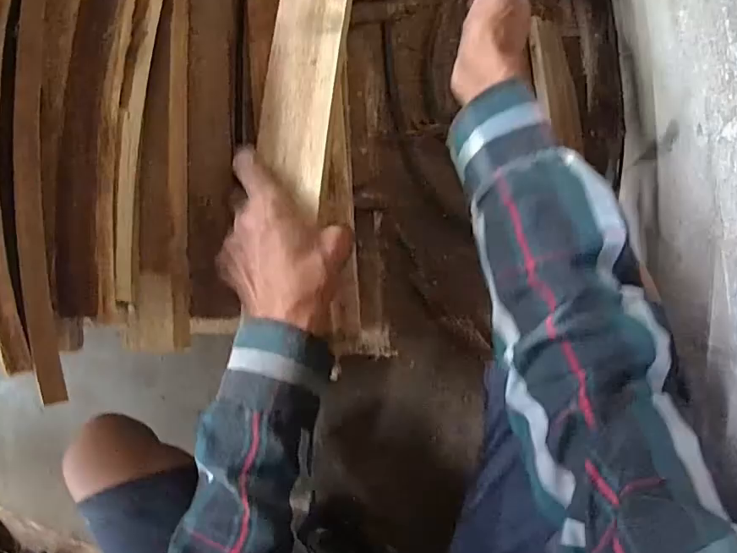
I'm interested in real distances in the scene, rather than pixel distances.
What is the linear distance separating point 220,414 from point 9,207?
0.195m

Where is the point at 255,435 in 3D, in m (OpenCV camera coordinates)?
(-0.069, 0.098, 0.306)

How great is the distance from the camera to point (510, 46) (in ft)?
1.105

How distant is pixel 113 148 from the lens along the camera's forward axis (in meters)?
0.335

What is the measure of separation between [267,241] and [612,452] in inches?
9.94

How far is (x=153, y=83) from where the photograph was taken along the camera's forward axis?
0.380m

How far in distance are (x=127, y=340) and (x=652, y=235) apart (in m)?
0.504

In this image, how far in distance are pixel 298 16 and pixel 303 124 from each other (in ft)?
0.299

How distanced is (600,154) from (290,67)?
0.383m

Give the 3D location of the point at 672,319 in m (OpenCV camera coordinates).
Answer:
(0.283, 0.045, 0.428)

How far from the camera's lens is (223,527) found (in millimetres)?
288

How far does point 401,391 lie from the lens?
2.043 ft

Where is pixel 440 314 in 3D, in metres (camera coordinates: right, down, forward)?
(0.085, 0.045, 0.617)

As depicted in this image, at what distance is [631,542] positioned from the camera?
0.185 metres

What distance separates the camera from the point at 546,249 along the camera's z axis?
0.991 feet

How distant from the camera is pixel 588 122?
0.565 m

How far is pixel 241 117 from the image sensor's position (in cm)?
43.8

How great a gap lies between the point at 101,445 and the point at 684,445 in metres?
0.460
